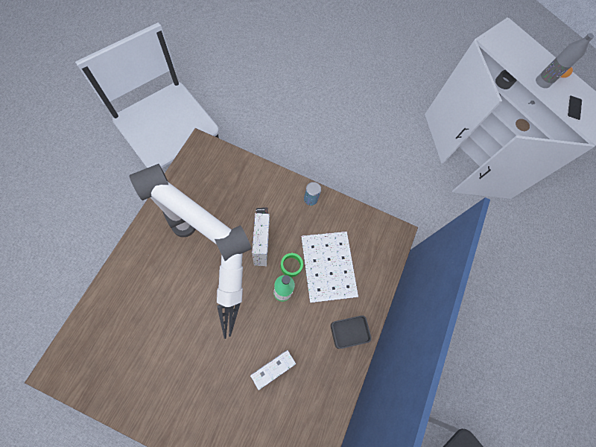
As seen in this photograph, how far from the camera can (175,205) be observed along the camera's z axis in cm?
100.8

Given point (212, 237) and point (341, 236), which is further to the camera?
point (341, 236)

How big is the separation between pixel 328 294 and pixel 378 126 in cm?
155.6

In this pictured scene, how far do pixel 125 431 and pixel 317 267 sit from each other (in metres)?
0.953

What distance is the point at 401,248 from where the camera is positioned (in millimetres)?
1640

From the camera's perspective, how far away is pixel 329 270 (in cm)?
157.9

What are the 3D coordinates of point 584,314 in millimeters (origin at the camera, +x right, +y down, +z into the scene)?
(1818, 575, 2278)

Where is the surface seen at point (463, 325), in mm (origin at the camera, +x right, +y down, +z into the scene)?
(1012, 625, 2190)

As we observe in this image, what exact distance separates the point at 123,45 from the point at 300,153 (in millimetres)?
1224

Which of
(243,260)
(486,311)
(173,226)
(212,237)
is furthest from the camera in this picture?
(486,311)

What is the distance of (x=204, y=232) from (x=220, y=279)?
147mm

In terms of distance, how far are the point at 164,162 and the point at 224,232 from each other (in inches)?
41.30

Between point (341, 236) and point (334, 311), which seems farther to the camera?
point (341, 236)

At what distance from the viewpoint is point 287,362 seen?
4.422 feet

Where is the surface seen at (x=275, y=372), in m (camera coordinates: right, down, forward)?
(-0.084, 0.552, 1.333)

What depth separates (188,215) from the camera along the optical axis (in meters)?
1.013

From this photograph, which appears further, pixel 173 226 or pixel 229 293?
pixel 173 226

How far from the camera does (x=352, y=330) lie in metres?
1.498

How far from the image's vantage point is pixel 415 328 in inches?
54.74

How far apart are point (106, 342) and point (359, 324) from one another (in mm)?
1018

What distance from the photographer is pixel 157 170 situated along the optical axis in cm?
99.8

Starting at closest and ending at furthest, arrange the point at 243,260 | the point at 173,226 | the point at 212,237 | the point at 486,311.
the point at 212,237 < the point at 173,226 < the point at 243,260 < the point at 486,311

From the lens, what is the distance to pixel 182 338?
143.7 cm
